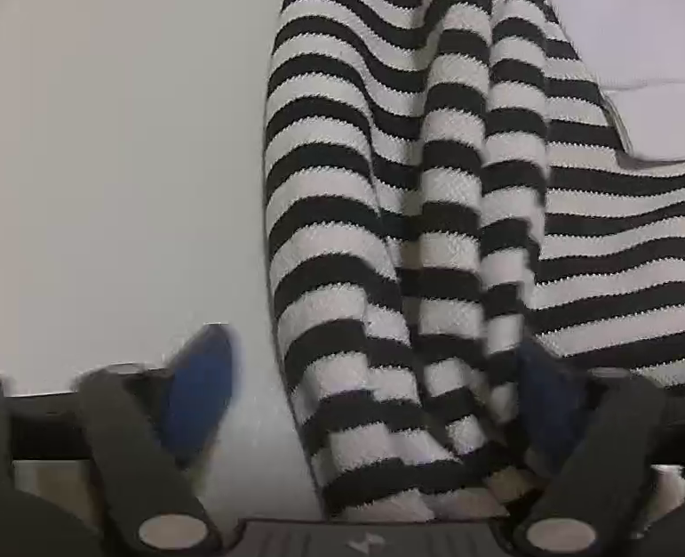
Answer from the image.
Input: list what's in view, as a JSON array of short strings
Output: ["knitted garment", "white surface", "gripper fingers with blue tips"]
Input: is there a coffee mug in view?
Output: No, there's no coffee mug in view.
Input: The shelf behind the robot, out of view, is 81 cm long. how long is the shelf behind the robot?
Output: 81 cm
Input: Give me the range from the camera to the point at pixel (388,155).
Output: 19.1 centimetres from the camera.
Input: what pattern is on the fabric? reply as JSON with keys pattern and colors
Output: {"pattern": "stripes", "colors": ["black", "white"]}
